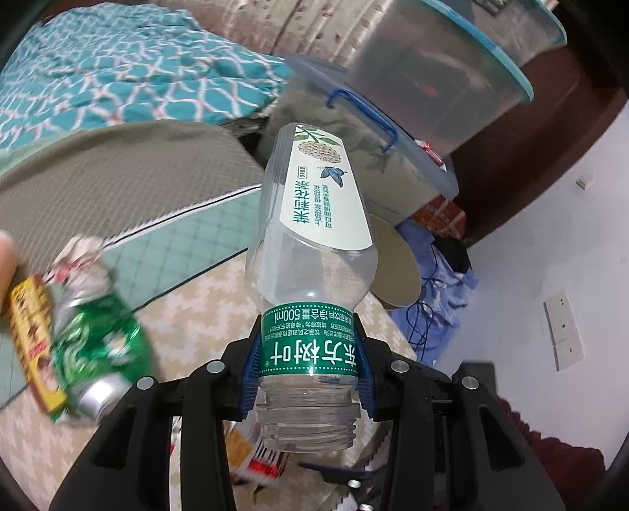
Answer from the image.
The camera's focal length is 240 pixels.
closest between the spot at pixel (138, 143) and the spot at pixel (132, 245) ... the spot at pixel (132, 245)
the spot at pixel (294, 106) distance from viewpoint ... 17.6 inches
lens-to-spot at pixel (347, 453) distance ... 8.2 inches
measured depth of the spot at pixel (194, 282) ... 9.1 inches
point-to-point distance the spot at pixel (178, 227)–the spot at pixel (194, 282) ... 2.9 inches
